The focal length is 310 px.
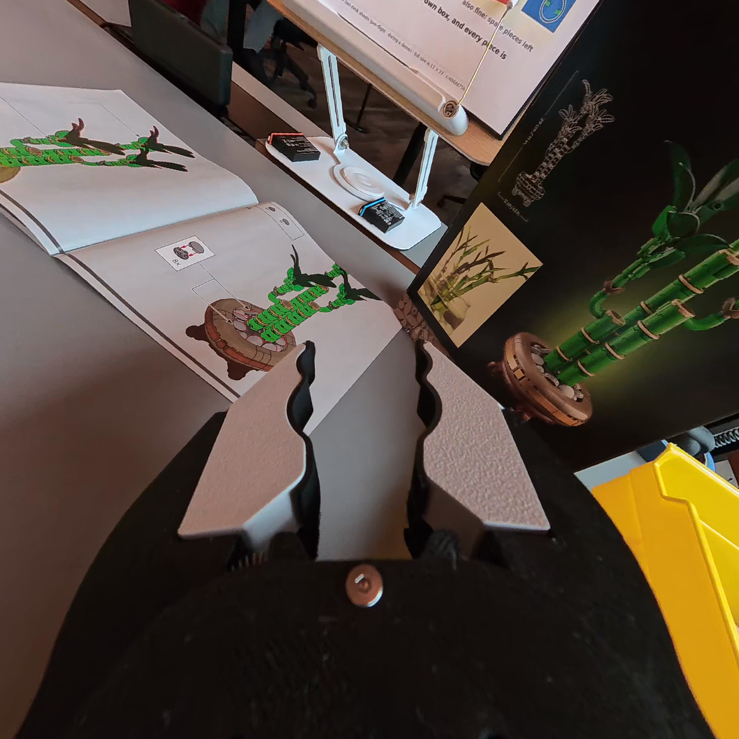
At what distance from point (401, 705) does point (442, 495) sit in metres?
0.035

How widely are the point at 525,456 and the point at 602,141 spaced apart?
0.594 ft

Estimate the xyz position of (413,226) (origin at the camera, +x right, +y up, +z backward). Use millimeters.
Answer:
(60, 195, -423)

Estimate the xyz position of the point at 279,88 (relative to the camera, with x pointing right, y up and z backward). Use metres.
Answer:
(-0.730, 2.283, -2.517)

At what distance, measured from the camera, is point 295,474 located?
0.239 ft

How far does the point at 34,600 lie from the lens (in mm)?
115

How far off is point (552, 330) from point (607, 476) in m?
0.196

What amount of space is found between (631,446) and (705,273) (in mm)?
95

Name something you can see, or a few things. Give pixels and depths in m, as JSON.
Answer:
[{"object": "printed sheet", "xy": [460, 36], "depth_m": 0.252}]

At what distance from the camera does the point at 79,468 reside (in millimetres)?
141

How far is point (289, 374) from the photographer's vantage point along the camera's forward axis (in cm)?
10.9

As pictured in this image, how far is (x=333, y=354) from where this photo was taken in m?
0.242

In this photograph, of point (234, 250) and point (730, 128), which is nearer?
point (730, 128)

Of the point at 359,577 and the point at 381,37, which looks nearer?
the point at 359,577

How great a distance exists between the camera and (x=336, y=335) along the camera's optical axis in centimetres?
25.5

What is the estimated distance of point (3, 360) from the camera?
152 millimetres

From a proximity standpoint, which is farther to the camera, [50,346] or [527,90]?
[527,90]

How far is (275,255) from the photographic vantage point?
0.898ft
